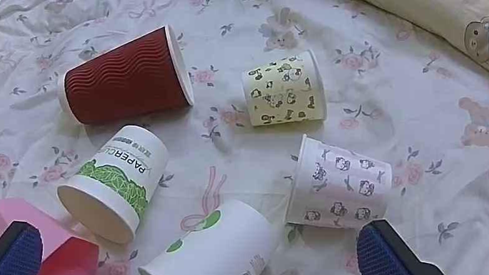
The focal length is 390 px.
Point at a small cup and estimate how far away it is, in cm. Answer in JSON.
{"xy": [108, 194], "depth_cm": 26.7}
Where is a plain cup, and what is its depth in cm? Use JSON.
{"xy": [206, 273], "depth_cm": 21.6}
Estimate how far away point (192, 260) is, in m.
0.222
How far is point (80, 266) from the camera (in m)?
0.274
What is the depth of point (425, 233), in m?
0.248
